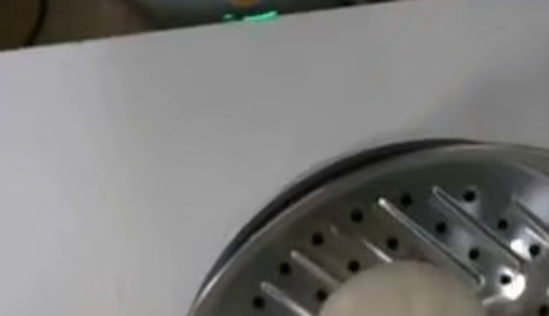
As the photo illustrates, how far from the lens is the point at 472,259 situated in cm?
31.3

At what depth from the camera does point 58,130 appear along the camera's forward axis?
1.511ft

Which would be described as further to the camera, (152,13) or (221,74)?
(152,13)

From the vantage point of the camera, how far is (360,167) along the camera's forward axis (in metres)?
0.30

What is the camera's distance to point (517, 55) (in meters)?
0.46

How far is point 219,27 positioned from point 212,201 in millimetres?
128

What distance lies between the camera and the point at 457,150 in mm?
255

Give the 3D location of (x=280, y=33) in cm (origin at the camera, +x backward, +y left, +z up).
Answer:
(-46.2, -0.7, 9.2)

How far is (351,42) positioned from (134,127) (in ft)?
0.57

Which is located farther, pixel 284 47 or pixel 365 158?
pixel 284 47

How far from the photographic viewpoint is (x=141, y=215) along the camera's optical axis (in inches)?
18.18

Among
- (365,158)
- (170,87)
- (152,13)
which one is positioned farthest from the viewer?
(152,13)

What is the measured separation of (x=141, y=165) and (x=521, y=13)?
318mm

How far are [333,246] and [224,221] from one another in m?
0.17

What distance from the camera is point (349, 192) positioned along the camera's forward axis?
0.30 m

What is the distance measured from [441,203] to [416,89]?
17.1 centimetres

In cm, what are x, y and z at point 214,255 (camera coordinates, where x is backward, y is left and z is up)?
(-46.2, 4.5, -7.5)

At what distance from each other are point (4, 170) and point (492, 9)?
38.5cm

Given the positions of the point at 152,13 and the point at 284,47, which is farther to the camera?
the point at 152,13

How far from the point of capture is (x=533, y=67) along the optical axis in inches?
18.24

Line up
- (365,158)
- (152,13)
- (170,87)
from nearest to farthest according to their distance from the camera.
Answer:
(365,158), (170,87), (152,13)

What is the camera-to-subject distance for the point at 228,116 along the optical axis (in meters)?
0.46

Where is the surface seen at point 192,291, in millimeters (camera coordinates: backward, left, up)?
(-463, 62, -103)
